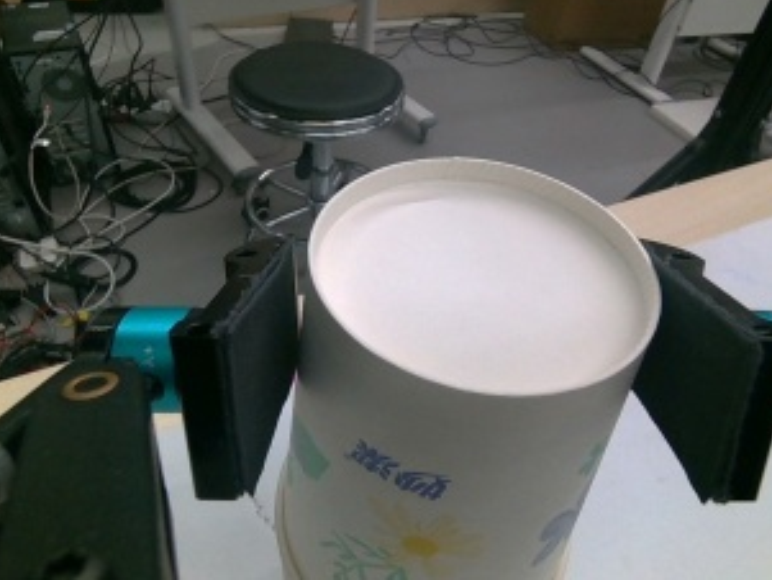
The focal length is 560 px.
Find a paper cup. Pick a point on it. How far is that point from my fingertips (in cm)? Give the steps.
Where the fingertips would meet: pixel (459, 302), depth ≈ 11.2 cm
Paper cup: pixel (480, 298), depth ≈ 7.6 cm
Ahead = object depth − fingertip depth = 7.6 − 11.2 = -3.6 cm
Right of the fingertips ≈ -0.1 cm
Down from the fingertips ≈ -0.3 cm
Distance = √(ahead² + right² + down²) = √((-3.6)² + (-0.1)² + (-0.3)²) = 3.6 cm
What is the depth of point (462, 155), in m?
1.656
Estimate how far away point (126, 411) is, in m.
0.062
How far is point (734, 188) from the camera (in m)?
0.483
